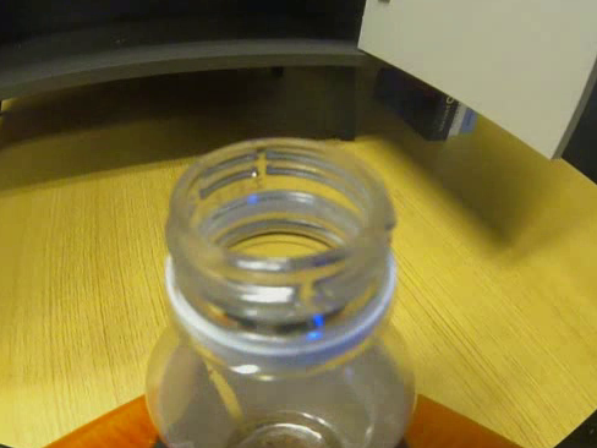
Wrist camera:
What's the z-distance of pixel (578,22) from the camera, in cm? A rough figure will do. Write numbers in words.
fifteen centimetres
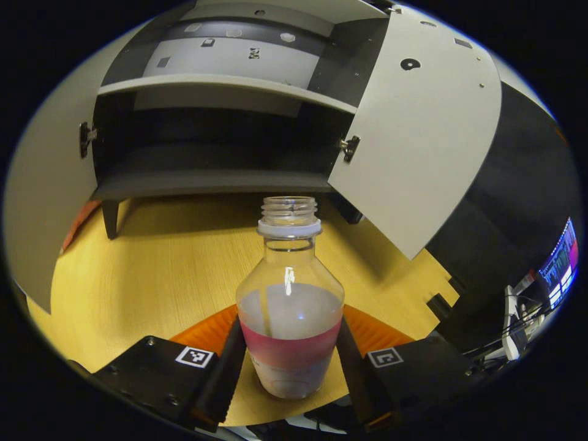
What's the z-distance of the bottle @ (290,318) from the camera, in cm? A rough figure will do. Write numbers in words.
eight centimetres
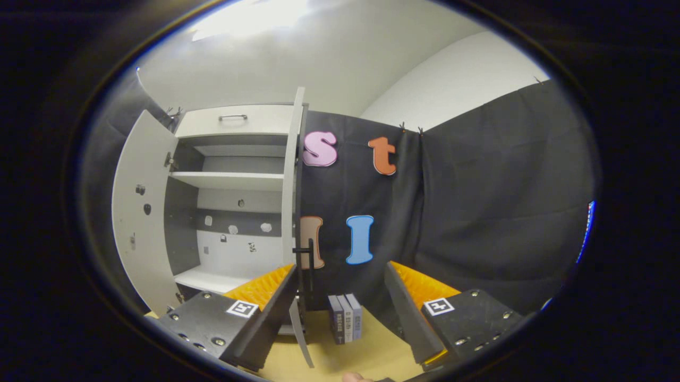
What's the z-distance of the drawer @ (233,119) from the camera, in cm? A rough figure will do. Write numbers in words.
forty-five centimetres
